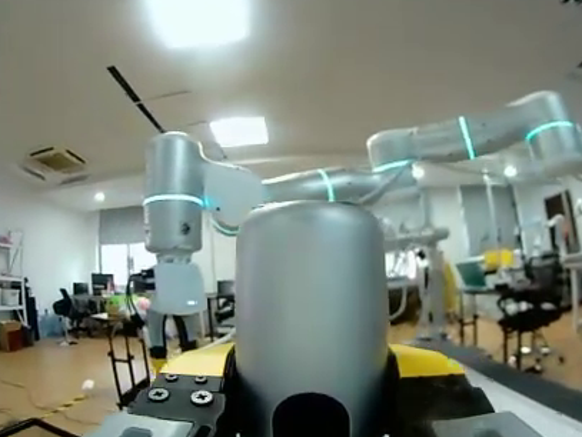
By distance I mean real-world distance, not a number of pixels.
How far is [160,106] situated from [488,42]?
3051mm

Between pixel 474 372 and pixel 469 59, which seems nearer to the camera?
pixel 474 372

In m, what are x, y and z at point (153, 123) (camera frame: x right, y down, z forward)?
(-1.490, -1.009, 2.910)

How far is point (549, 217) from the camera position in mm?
3844

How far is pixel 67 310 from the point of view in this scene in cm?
353.9

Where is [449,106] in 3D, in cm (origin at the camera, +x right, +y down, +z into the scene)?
(176.2, -127.5, 290.4)

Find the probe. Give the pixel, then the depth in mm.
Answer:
(313, 349), 77 mm

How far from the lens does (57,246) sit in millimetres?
4159

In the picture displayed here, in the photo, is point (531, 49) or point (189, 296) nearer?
point (189, 296)

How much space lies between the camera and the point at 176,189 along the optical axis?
433mm

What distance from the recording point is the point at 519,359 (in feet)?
5.206

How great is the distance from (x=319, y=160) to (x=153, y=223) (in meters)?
3.988

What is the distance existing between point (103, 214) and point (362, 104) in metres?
4.959

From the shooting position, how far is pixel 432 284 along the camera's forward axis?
204.6 centimetres

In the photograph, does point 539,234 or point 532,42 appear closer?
point 532,42

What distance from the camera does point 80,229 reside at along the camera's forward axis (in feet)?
15.579

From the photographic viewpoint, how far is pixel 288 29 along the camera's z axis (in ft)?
6.154

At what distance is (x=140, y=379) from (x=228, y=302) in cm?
230.0
